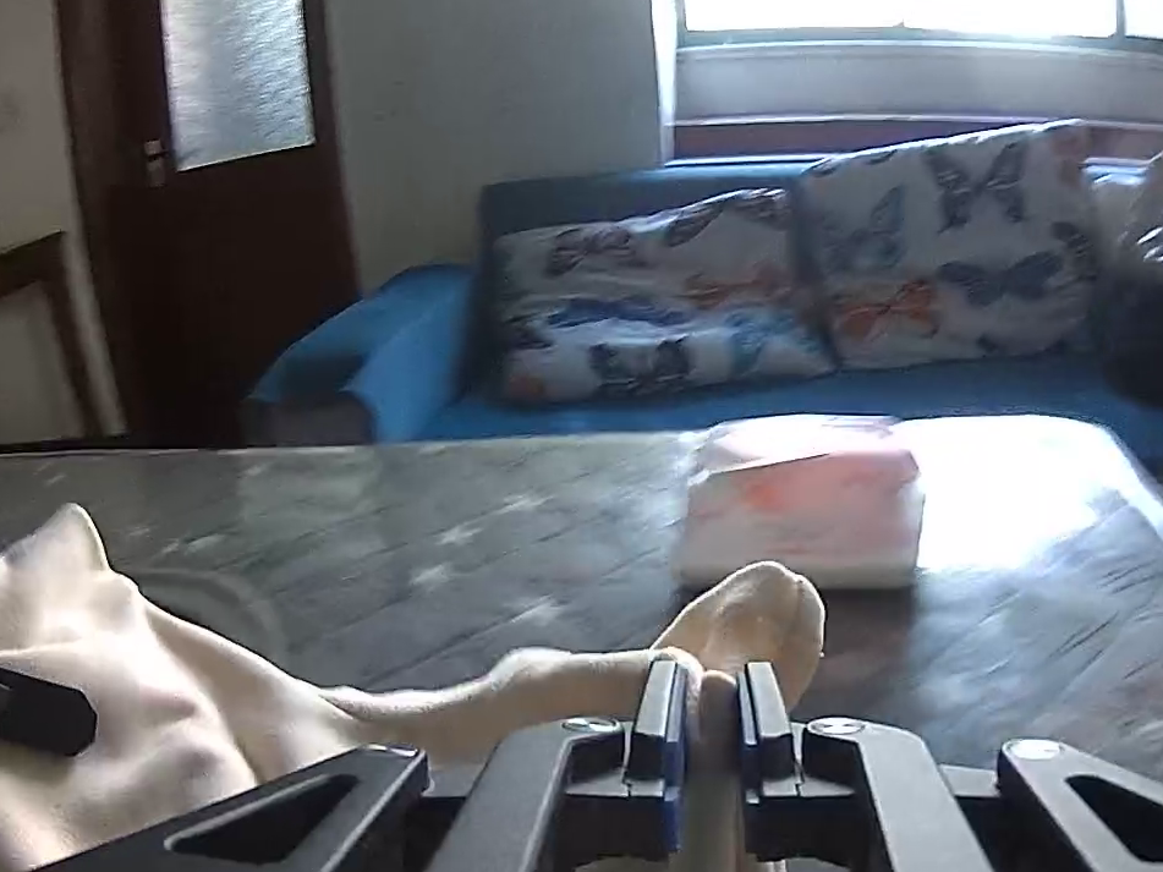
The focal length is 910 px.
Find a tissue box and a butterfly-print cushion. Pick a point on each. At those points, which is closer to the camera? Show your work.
Tissue box: pixel (826, 497), depth ≈ 42.2 cm
Butterfly-print cushion: pixel (961, 243), depth ≈ 174.9 cm
Comparison: 42.2 < 174.9
Answer: tissue box
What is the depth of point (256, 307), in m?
2.288
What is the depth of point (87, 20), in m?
1.851
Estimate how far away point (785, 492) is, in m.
0.425
